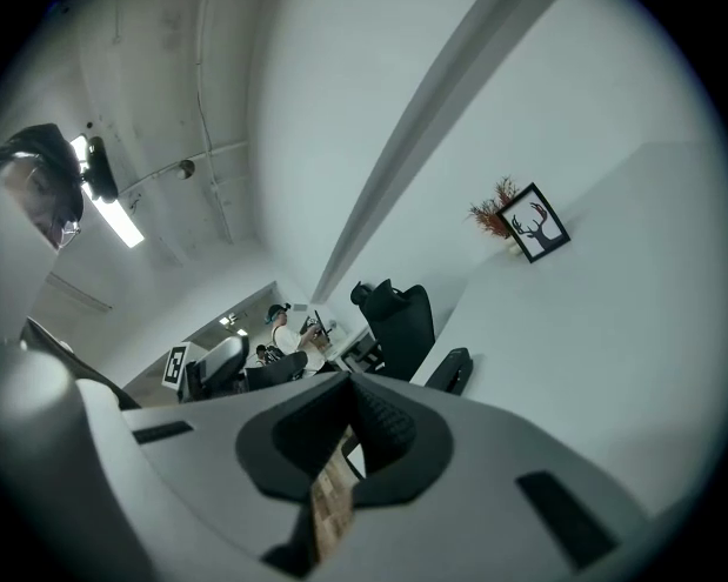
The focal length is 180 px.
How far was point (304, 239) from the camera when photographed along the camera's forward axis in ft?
5.399

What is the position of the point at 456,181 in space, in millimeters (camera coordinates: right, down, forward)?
(436, -509, 699)

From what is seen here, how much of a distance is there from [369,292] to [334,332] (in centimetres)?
125.0

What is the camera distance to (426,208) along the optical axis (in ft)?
2.888

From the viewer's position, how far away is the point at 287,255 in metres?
2.206

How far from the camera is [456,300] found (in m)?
1.042

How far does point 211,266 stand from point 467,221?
3.228m

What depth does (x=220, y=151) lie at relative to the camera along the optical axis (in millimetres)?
1217

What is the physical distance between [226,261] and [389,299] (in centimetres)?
279.2

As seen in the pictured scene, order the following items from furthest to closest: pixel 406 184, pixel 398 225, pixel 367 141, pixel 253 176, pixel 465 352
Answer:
1. pixel 253 176
2. pixel 398 225
3. pixel 406 184
4. pixel 367 141
5. pixel 465 352

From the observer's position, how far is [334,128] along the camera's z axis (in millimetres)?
767

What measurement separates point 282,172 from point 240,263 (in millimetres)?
1826

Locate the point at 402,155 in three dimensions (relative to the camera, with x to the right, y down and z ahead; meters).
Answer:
(0.204, -0.701, 0.780)

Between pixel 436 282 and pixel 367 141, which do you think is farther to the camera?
pixel 436 282

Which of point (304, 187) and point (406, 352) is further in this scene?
point (304, 187)

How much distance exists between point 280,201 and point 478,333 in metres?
1.898

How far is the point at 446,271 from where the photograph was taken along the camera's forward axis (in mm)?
999

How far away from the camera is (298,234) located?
167.9 centimetres

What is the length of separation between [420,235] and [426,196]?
0.748ft

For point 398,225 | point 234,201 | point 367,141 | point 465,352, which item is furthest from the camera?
point 234,201

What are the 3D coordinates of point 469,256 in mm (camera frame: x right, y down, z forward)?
(560, -179, 855)

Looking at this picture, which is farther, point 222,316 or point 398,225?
point 222,316

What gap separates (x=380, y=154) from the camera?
71.9 centimetres
